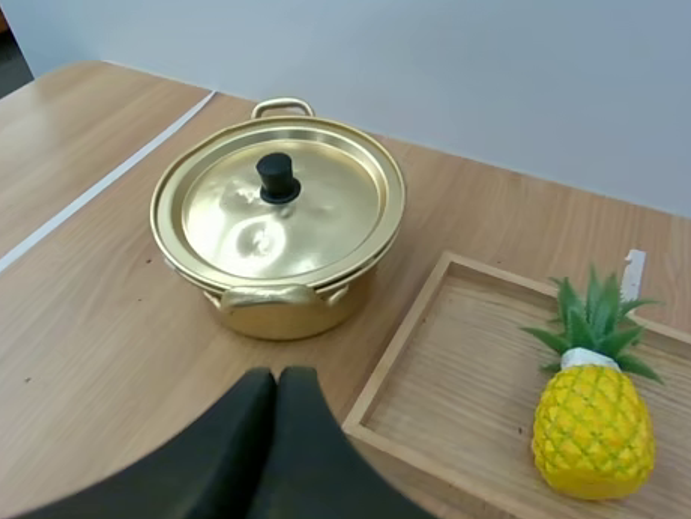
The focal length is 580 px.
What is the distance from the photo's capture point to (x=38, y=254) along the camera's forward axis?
0.47 meters

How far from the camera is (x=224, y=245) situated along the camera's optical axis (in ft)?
1.20

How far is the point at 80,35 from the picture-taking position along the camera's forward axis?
2.262ft

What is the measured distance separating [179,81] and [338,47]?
0.23m

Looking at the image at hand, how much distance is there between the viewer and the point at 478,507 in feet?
1.01

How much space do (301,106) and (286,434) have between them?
0.40m

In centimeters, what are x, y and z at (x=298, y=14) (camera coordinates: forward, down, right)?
(52.5, -22.6, -4.4)

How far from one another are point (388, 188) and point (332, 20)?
20.8 cm

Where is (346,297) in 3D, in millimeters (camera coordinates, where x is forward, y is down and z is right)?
(378, 24, 0)

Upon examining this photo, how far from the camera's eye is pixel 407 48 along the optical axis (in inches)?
19.57

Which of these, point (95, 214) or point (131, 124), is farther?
point (131, 124)

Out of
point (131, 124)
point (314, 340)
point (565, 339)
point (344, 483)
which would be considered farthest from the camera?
point (131, 124)

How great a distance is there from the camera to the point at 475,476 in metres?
0.33

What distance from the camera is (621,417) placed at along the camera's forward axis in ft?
0.93

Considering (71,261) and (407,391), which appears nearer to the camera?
(407,391)

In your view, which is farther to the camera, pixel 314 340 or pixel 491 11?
pixel 491 11

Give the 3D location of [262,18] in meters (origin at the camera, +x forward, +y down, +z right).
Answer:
(0.548, -0.231, -0.080)

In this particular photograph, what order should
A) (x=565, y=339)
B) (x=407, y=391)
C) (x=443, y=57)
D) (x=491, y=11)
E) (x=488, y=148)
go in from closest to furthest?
(x=565, y=339), (x=407, y=391), (x=491, y=11), (x=443, y=57), (x=488, y=148)

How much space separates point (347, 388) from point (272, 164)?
151 mm

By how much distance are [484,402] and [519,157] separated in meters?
0.25

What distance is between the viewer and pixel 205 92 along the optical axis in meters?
0.64

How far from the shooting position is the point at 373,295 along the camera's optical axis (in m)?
0.43

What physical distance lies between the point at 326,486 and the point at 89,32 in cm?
74.1
